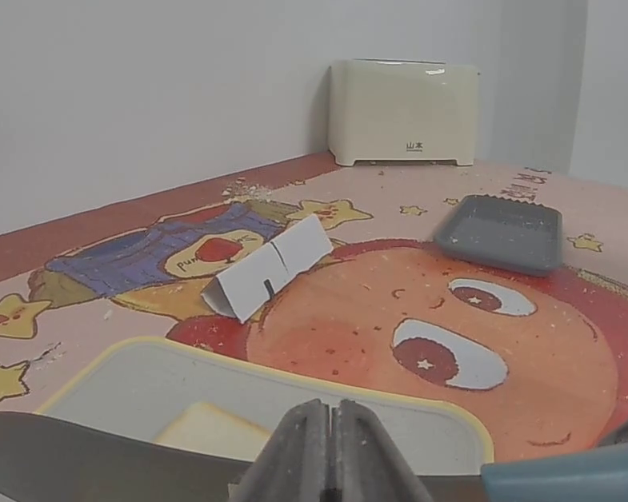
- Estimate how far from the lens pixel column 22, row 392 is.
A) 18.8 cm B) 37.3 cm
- A) 18.8 cm
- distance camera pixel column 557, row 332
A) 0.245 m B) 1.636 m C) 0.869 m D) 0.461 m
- A) 0.245 m
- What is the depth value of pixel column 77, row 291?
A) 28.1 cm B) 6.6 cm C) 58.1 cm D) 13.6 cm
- A) 28.1 cm
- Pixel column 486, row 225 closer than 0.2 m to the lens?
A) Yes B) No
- B) No
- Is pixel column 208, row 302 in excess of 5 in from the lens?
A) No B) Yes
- B) Yes
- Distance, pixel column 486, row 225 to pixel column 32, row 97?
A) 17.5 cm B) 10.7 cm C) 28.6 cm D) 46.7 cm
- D) 46.7 cm
